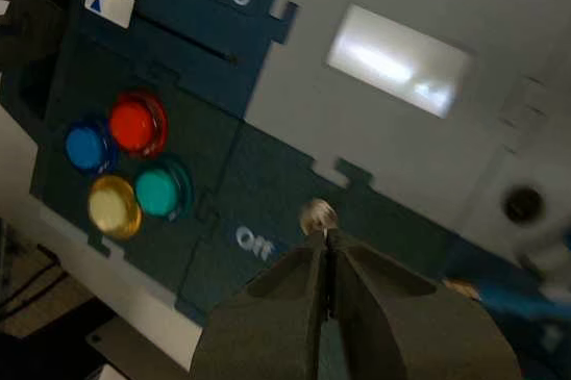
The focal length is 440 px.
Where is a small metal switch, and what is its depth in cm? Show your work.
Pixel: (318, 217)
Endpoints: (299, 219), (335, 211)
Apparent span = √((335 - 299)² + (219 - 211)²) = 37 px
Real span ≈ 1.6 cm
Distance from the camera = focal length · real span / apparent span = 440 · 1.6 / 37 = 19.0 cm
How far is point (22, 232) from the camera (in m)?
0.387
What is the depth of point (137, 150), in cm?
20.9
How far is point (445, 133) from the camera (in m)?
0.165
